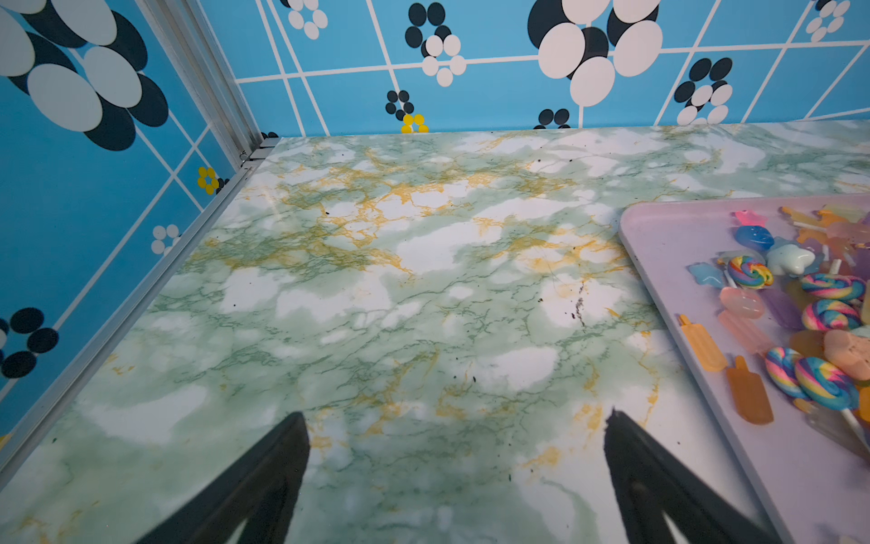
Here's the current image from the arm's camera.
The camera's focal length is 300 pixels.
Does the lilac tray located at (808, 477) appear on the left or right relative to the tool tip? Answer: right
Forward distance along the tool axis, fingertips to the lilac tray located at (808, 477)? [centimetres] Answer: 2.4
Should the arm shift up or down, in the image from its camera, to be aimed at the lilac tray located at (808, 477)? Answer: down
